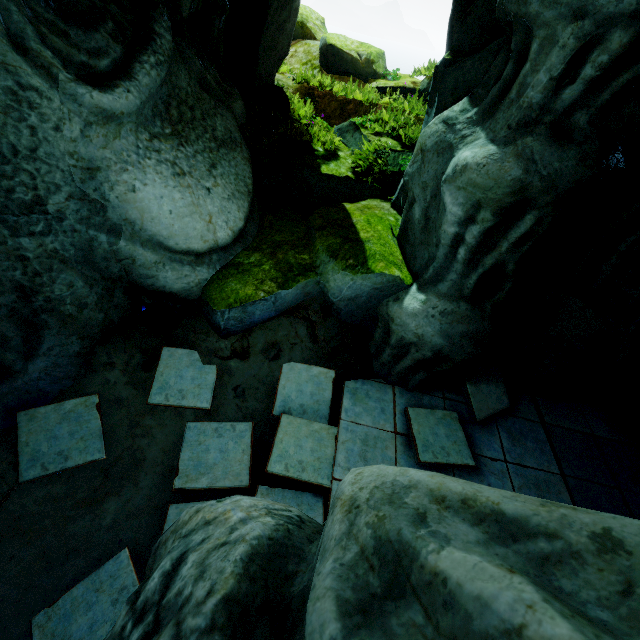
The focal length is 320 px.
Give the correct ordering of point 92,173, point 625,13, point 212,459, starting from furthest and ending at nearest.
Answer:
point 212,459 > point 92,173 > point 625,13

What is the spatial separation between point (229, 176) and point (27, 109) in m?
2.06

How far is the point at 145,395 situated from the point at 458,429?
4.28m

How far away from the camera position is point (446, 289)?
4234mm

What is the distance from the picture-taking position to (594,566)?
27.8 inches

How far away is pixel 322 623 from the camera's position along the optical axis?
2.45 feet

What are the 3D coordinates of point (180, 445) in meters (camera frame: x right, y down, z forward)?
(-1.74, 1.57, 3.99)

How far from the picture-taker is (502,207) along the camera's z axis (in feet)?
11.5

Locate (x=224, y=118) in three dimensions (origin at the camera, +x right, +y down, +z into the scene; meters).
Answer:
(-1.37, -2.88, 4.58)

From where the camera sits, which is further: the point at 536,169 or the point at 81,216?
the point at 81,216

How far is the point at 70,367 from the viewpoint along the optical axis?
3971 millimetres

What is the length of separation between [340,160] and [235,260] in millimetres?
3902

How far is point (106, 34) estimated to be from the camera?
3.27 metres

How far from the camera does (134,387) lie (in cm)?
418

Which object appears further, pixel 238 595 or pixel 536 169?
pixel 536 169

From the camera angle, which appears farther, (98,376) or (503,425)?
(503,425)

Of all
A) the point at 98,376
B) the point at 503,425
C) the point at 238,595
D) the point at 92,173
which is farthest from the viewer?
the point at 503,425

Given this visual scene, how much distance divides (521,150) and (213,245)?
3.56 m

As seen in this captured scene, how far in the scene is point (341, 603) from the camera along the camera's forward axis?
2.54 ft

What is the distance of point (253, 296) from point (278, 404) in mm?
1518

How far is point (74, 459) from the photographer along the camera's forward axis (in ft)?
11.9

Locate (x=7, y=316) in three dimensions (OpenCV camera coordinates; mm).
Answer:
(-3382, -38, 3463)

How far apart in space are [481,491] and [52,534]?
166 inches
